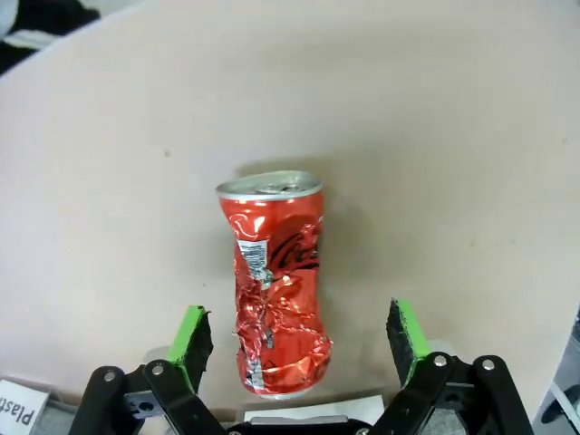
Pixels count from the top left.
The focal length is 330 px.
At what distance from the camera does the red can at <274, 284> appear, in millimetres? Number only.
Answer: 161
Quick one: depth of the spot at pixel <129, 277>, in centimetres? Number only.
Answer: 21.0
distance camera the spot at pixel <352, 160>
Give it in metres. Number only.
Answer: 0.179
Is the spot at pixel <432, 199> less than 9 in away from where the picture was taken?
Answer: Yes.
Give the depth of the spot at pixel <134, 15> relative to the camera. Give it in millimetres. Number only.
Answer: 157
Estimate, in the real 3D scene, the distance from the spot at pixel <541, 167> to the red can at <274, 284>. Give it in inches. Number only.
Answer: 7.5
